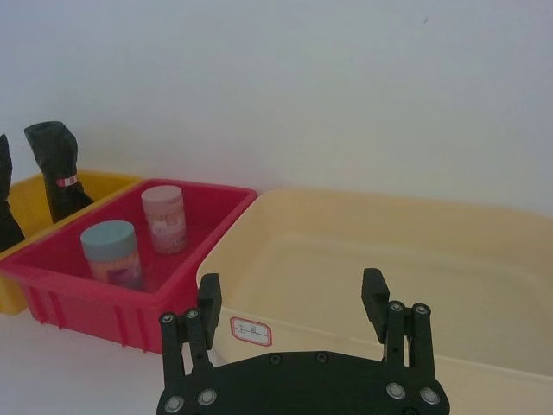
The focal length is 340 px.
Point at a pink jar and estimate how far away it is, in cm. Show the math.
Pixel: (162, 201)
Edges: (160, 186), (171, 252)
Size in the image = √((171 - 160)² + (252 - 186)²) = 67 px
Actual size ≈ 8.7 cm
Depth = focal length × actual size / size in the image = 340 × 8.7 / 67 = 44.1 cm
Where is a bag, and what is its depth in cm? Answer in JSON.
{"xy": [53, 142], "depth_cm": 41.2}
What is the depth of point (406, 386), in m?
0.101
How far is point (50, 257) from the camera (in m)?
0.350
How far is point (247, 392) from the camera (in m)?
0.102
